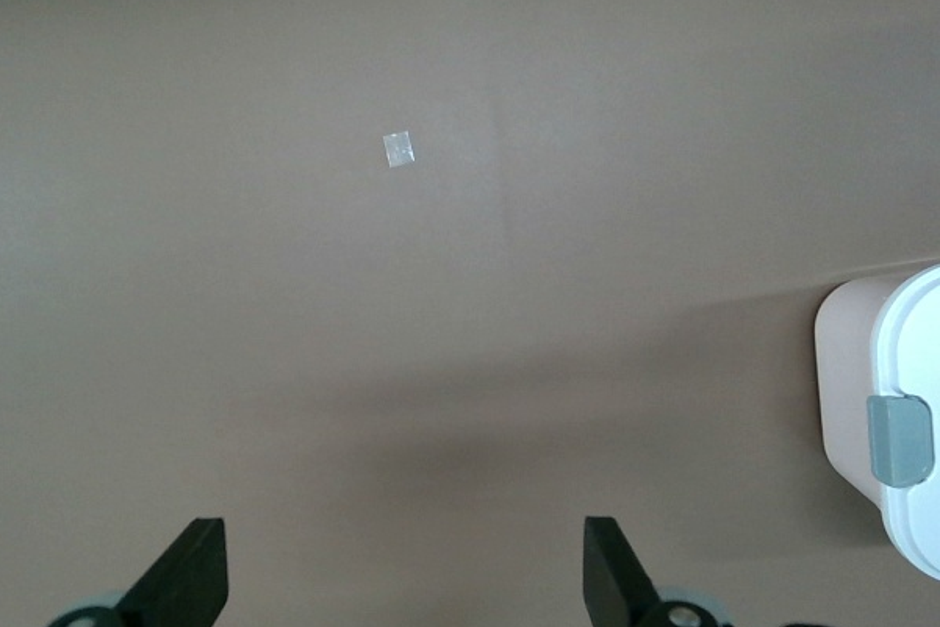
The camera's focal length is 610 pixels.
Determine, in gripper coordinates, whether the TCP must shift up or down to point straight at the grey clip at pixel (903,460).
down
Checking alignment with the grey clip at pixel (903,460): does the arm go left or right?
right
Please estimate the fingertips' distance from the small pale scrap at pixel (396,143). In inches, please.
about 17.4 in
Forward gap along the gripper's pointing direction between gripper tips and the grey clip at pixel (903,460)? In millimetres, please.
about 245 mm
